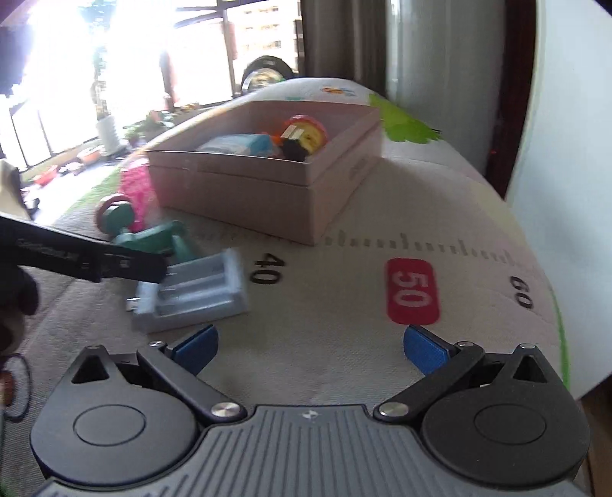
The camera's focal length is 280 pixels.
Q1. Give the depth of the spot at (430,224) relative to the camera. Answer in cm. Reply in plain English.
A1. The depth is 23.7 centimetres.

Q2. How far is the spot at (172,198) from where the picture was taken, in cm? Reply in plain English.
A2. 27.1 centimetres or so.

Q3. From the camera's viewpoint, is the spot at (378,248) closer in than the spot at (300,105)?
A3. yes

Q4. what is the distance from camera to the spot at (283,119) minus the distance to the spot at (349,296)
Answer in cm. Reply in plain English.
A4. Depth difference is 17.5 centimetres.

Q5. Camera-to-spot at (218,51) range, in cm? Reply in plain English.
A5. Estimated at 208.8 centimetres.

